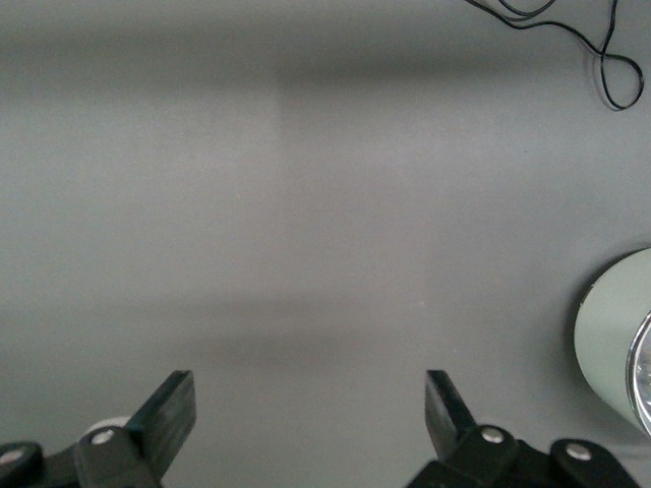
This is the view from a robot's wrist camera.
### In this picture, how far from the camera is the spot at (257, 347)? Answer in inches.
Roughly 23.5 inches

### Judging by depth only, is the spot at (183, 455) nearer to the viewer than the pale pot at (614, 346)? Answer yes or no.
No

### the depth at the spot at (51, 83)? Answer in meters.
Roughly 0.570 meters

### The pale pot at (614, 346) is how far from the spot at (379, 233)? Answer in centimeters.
Roughly 31.1 centimeters

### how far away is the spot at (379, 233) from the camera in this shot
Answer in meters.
Roughly 0.559 meters

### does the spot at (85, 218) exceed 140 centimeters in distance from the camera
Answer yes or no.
No

